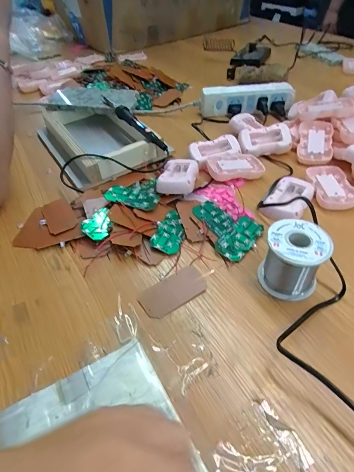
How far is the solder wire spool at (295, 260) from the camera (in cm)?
32.6
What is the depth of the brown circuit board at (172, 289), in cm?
34.0
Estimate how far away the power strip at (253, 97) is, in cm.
63.4
